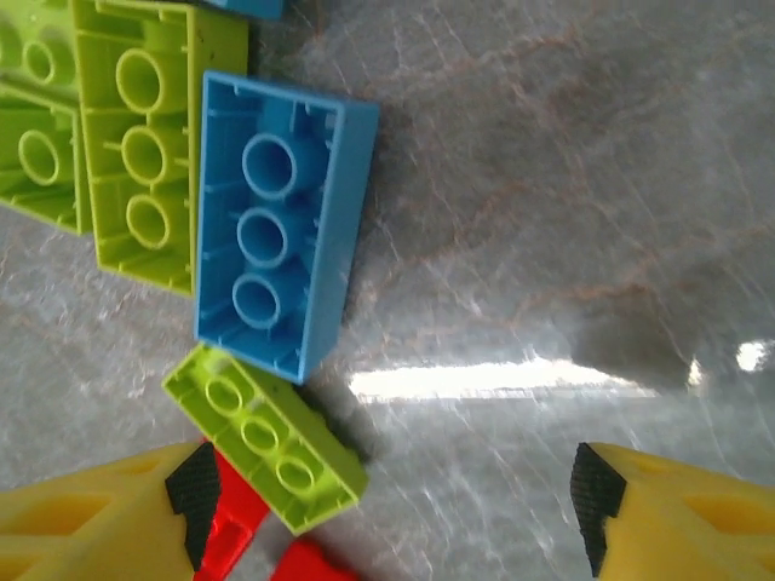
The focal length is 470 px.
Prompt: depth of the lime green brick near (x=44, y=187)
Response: 13.0 centimetres.

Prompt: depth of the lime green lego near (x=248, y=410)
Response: 14.3 centimetres.

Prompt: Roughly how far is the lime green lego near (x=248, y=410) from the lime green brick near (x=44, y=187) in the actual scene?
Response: 8.5 centimetres.

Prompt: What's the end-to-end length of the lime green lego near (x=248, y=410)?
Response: 6.3 centimetres.

